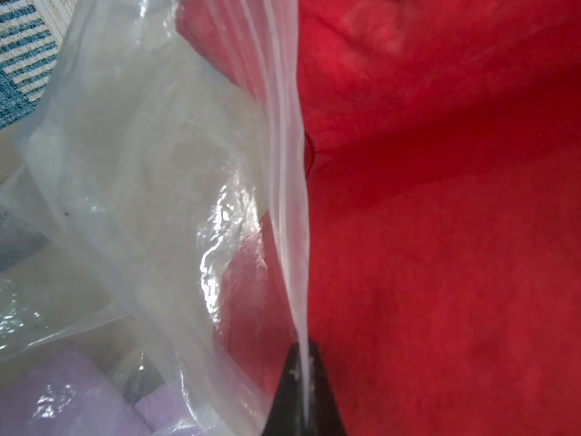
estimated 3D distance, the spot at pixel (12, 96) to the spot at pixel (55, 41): 8.9 centimetres.
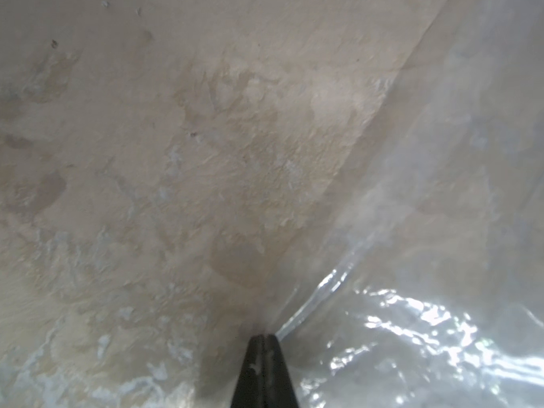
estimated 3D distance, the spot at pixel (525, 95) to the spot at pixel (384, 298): 8.4 centimetres.
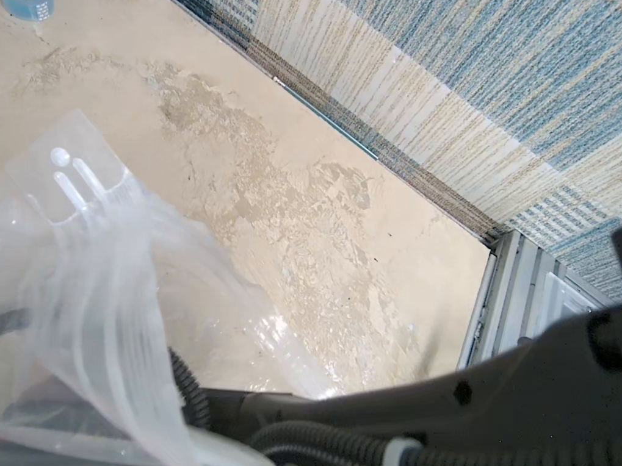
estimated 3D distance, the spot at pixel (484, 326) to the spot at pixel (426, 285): 8.6 centimetres.
